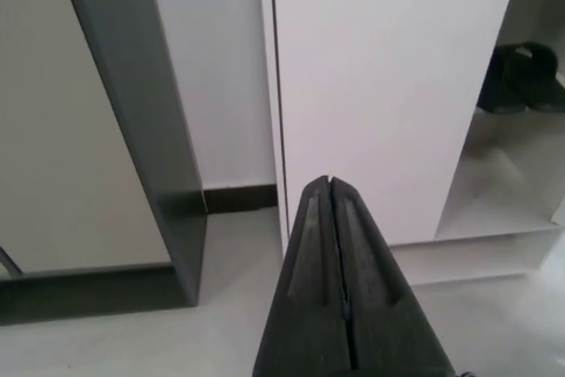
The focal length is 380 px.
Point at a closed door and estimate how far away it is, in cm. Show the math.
Position in the image: (394, 108)
Edge pixels: (271, 121), (470, 121)
Size in the image = 470 − 271 = 199 px
Real size ≈ 24.5 cm
Depth = focal length × real size / size in the image = 380 × 24.5 / 199 = 46.8 cm
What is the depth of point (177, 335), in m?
0.637
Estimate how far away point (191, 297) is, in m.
0.646
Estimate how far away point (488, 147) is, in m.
0.761
